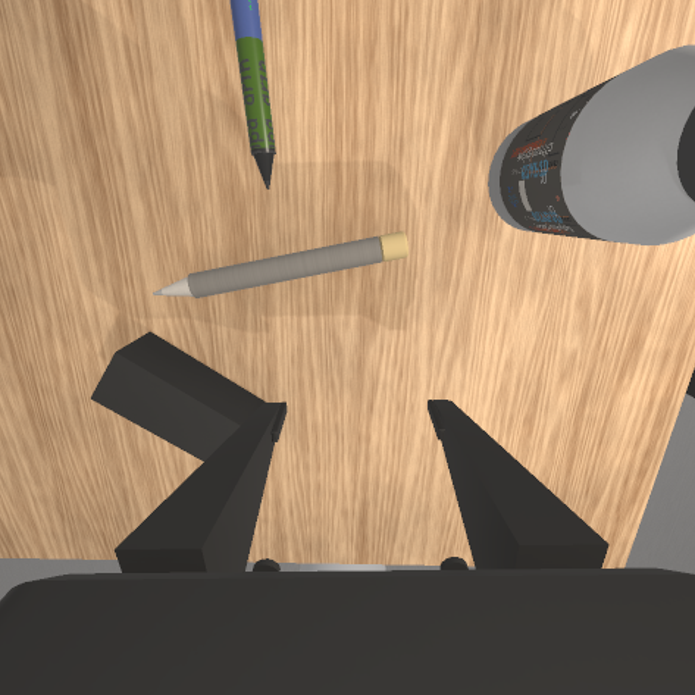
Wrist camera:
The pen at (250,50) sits 15 cm from the gripper's fingertips.
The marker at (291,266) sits 7 cm from the gripper's fingertips.
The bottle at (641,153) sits 12 cm from the gripper's fingertips.
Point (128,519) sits 19 cm from the gripper's fingertips.
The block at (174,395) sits 9 cm from the gripper's fingertips.
